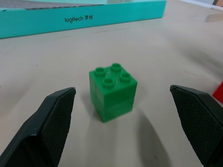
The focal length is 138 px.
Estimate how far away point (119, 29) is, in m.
0.305
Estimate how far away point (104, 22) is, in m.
0.311
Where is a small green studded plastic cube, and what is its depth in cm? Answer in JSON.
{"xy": [112, 91], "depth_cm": 10.2}
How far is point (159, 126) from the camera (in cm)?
11.5
